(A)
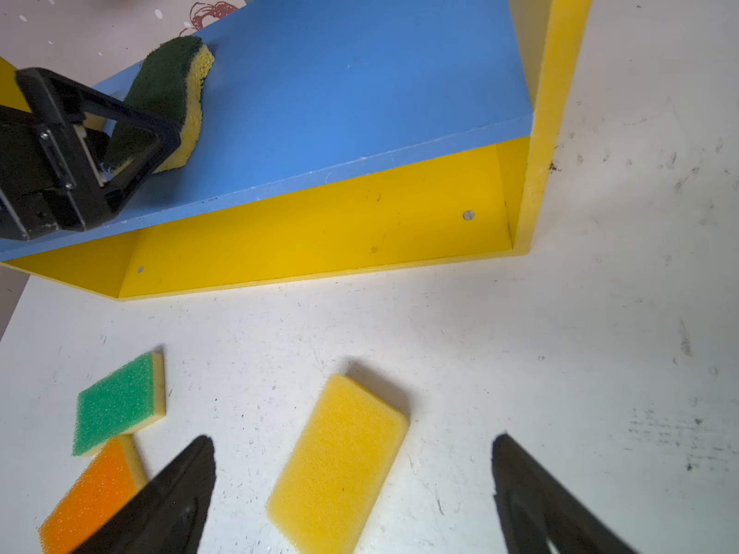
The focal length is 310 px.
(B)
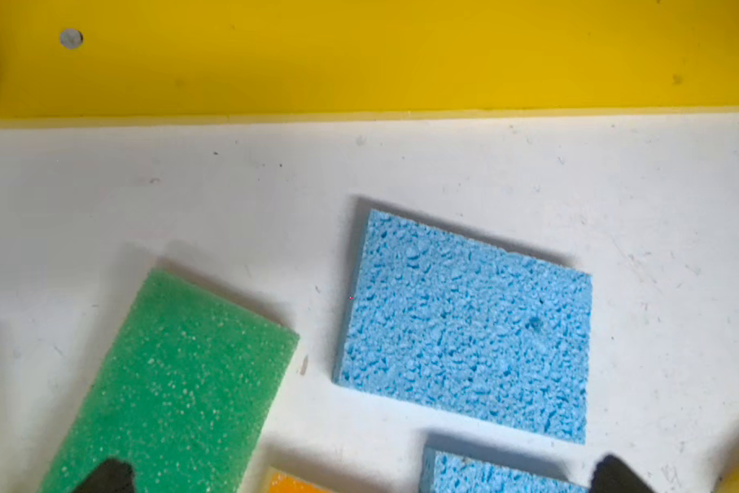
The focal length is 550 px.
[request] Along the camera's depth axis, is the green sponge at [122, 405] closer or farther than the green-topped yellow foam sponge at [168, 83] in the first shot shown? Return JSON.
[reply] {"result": "farther"}
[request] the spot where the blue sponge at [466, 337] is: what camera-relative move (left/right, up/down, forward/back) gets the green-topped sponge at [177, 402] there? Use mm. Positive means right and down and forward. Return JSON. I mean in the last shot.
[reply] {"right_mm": 120, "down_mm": -12, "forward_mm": 41}
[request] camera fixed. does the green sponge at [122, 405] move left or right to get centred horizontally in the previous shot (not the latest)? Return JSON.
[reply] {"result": "right"}
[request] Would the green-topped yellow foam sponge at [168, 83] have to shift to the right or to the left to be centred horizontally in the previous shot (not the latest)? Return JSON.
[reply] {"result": "right"}
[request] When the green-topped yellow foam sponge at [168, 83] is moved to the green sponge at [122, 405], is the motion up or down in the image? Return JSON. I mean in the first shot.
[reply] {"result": "down"}
